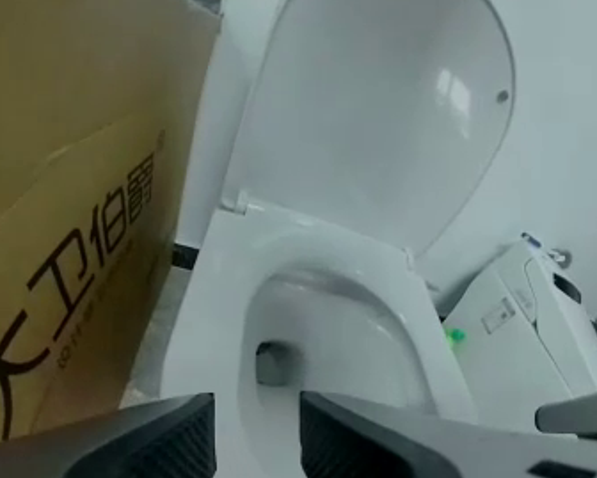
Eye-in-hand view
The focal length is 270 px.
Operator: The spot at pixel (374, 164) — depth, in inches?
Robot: 14
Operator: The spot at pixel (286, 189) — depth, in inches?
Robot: 15
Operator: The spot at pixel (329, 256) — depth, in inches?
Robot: 14
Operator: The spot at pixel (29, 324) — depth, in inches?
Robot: 5
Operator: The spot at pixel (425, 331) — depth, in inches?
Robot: 14
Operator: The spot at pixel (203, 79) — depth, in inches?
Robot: 18
